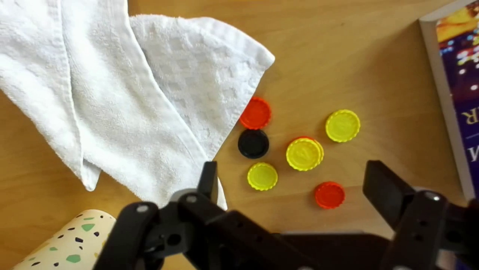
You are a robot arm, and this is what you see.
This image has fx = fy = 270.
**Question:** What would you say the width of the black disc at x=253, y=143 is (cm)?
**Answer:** 3.1 cm

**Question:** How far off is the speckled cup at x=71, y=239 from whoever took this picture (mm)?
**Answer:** 290 mm

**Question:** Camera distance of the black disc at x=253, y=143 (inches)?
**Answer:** 10.8 in

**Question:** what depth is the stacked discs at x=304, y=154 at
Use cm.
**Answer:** 26.3 cm

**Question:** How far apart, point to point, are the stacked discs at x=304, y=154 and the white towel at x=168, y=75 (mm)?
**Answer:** 145 mm

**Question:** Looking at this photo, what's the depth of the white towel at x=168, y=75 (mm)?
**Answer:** 246 mm

